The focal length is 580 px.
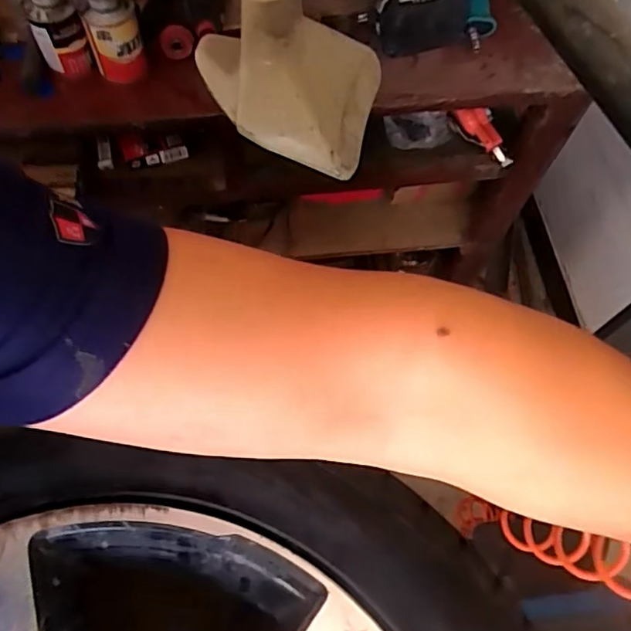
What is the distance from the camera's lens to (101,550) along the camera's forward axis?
416 mm

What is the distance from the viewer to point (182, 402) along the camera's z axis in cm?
19.3

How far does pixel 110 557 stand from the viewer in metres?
0.42

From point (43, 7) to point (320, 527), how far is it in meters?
0.65

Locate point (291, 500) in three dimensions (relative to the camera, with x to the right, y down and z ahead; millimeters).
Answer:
(-17, 130, 408)

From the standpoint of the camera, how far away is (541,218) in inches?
60.84

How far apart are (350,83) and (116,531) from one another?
1.170 ft

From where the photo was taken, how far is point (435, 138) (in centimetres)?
94.6

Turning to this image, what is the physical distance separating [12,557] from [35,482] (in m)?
0.05

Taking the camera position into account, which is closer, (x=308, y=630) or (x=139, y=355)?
(x=139, y=355)

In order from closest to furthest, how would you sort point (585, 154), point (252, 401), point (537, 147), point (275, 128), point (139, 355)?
point (139, 355) < point (252, 401) < point (275, 128) < point (537, 147) < point (585, 154)

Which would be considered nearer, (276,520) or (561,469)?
(561,469)

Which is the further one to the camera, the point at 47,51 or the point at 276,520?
the point at 47,51

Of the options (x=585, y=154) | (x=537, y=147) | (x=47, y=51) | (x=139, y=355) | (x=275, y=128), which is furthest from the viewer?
(x=585, y=154)

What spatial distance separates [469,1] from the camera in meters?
0.73

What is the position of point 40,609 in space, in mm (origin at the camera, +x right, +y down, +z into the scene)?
(-181, 194, 382)

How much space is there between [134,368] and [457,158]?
2.807 ft

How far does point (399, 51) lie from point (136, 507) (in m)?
0.65

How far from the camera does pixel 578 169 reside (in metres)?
1.39

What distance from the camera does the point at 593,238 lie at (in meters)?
1.46

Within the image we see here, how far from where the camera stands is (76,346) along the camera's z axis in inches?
6.91

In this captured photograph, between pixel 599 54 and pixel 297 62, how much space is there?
0.21 m

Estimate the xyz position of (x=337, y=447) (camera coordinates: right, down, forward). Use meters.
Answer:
(0.009, 0.055, 0.241)
